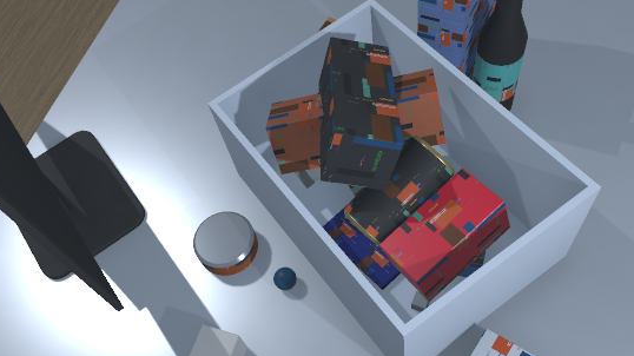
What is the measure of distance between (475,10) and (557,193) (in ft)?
0.845

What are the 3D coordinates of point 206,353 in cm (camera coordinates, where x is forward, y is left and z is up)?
(74.8, 13.3, -21.1)

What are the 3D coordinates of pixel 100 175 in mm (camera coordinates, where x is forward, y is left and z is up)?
(958, 332, 4)

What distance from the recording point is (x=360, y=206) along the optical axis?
2.362 feet

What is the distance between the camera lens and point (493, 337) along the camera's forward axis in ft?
2.421

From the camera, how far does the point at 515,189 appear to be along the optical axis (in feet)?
2.635

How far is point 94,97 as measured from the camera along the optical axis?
105.7 cm

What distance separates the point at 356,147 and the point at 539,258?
252 millimetres

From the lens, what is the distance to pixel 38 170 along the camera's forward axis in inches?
31.49

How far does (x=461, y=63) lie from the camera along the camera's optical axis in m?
0.857

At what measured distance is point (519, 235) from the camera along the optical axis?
831 millimetres

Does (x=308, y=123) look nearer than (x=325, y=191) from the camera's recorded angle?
Yes

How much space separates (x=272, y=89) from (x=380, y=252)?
0.258 meters

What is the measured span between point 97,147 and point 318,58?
0.389 metres

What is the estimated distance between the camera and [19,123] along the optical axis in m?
2.080
